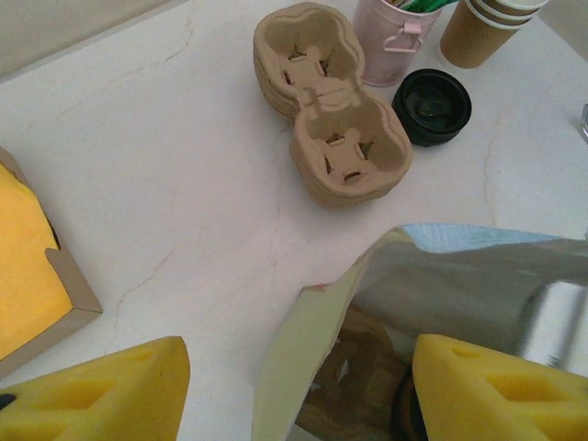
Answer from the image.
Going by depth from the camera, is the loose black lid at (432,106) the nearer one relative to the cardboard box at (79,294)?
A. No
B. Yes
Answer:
A. No
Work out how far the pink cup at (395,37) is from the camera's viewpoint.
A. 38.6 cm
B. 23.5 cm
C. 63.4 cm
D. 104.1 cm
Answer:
A. 38.6 cm
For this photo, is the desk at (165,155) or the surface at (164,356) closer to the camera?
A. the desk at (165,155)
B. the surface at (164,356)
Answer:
B. the surface at (164,356)
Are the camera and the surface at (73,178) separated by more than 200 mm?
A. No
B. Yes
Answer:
B. Yes
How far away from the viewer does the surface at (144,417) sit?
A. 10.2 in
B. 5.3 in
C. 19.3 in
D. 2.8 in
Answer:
D. 2.8 in
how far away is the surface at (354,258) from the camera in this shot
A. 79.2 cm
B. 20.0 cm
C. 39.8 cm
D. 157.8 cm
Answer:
C. 39.8 cm
